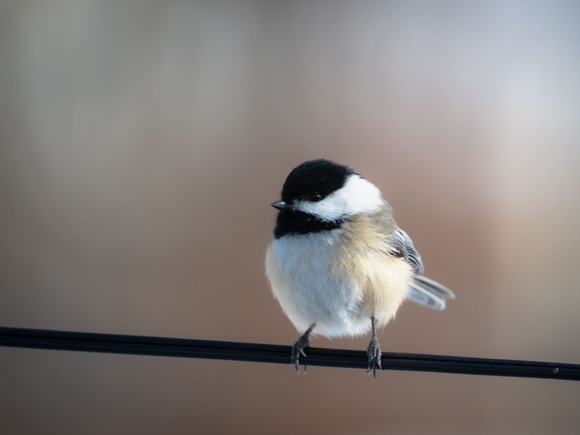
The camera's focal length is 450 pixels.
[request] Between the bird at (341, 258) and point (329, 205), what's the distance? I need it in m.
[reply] 0.020 meters
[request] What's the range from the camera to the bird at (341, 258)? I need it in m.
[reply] 0.147 meters
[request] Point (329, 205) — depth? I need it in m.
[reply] 0.156 meters
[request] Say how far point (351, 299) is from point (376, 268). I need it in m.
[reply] 0.013 meters
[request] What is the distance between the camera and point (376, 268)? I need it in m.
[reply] 0.152 meters
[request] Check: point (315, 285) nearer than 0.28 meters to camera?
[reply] yep
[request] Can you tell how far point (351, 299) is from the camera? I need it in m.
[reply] 0.151 meters
